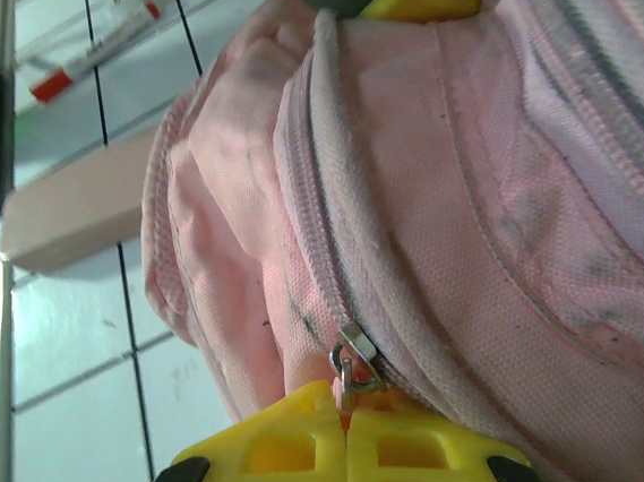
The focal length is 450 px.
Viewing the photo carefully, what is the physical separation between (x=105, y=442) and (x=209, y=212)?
212mm

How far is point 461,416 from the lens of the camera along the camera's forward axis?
0.072 meters

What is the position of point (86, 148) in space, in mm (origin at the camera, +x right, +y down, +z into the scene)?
(-205, -80, 394)

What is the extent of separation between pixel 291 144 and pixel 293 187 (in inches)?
0.40

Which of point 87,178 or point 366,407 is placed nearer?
point 366,407

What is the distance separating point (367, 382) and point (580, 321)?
3.8 centimetres

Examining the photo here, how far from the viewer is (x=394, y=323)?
7.7cm

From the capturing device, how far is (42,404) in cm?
30.1

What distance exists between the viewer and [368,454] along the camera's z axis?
64 millimetres

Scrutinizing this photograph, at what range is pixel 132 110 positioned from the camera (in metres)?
0.395

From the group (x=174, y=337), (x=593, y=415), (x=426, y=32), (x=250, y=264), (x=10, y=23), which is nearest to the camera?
(x=593, y=415)

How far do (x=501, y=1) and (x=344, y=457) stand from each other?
0.111m

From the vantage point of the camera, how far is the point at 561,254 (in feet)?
0.255

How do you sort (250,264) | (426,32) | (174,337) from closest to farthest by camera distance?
1. (426,32)
2. (250,264)
3. (174,337)

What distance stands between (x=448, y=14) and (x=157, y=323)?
0.251 metres

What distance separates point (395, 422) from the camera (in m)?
0.073

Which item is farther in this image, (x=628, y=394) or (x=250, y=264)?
(x=250, y=264)

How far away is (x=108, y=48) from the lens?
0.435m

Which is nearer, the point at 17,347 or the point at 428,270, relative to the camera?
the point at 428,270

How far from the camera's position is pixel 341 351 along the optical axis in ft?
0.276

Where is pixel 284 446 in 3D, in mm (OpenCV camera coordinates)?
(-6, 33, 72)

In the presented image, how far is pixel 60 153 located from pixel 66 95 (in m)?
0.073

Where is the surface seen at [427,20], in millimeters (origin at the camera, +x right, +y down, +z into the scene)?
(31, -64, 129)
